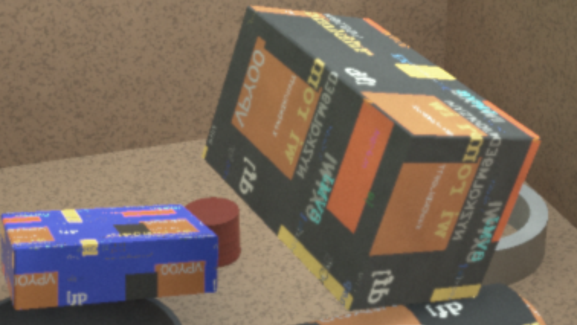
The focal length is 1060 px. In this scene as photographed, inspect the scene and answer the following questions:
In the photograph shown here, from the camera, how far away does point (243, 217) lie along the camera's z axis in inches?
25.34

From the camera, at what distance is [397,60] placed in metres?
0.43

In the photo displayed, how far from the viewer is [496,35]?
2.240ft

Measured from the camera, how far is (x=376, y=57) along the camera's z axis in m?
0.43

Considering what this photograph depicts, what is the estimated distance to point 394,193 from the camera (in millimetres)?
369

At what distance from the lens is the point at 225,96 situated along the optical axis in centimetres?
45.4

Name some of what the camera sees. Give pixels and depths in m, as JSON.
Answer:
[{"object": "box", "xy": [106, 255], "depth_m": 0.489}]

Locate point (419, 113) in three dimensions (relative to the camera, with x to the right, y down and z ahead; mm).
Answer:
(47, -18, 381)

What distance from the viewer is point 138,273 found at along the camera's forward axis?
496 millimetres

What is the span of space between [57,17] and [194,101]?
0.355 ft

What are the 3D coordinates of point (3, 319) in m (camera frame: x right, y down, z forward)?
(-0.131, 0.072, 0.511)

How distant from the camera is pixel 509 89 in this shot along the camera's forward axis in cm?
67.8
